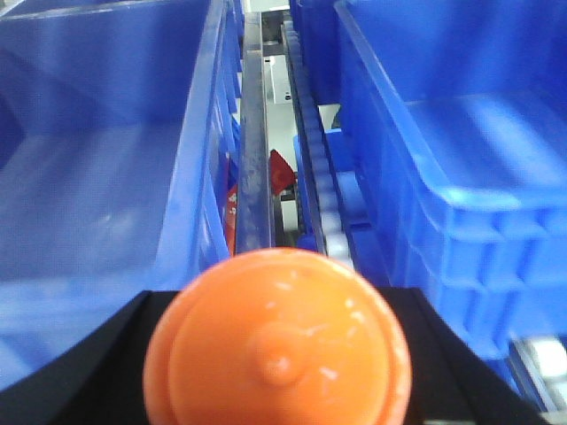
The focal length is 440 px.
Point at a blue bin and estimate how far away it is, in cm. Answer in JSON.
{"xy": [454, 115], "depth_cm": 63.8}
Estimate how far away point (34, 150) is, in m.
0.645
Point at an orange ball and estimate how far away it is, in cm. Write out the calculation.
Pixel: (278, 338)
Edge pixels: (152, 336), (403, 336)
Span in the image = 403 - 152 = 251 px
Real span ~ 4.7 cm
Depth = focal length * real span / span in the image = 440 * 4.7 / 251 = 8.2 cm
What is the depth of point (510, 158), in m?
0.557
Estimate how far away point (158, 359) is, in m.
0.079
